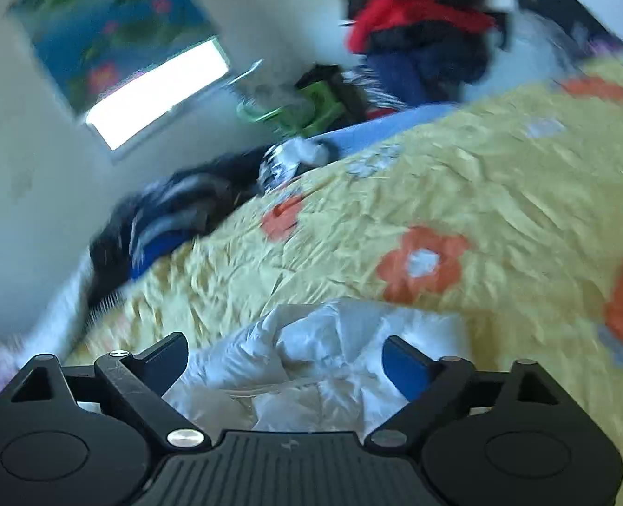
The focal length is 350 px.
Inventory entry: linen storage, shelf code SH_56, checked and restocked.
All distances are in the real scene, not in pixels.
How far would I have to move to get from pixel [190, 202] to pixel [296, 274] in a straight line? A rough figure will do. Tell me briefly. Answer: Looks like 0.45 metres.
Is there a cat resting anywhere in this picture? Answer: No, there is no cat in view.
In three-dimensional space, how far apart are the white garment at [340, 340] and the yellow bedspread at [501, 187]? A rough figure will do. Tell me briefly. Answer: Approximately 0.26 metres.
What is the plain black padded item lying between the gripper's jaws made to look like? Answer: The padded item by the gripper is white, not black, and looks like a crumpled quilted garment.
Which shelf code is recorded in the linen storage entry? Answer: The recorded shelf code is SH_56.
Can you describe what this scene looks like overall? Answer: The tilted view shows a bedroom with a yellow bedspread patterned with orange and pale blue flowers, and a crumpled white padded item lying on it near the black gripper. Piles of clothing and other items sit beyond the bed. A bright window is set in the pale wall, with a colorful floral covering over its upper part.
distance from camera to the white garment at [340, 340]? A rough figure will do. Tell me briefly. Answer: About 0.24 metres from the camera.
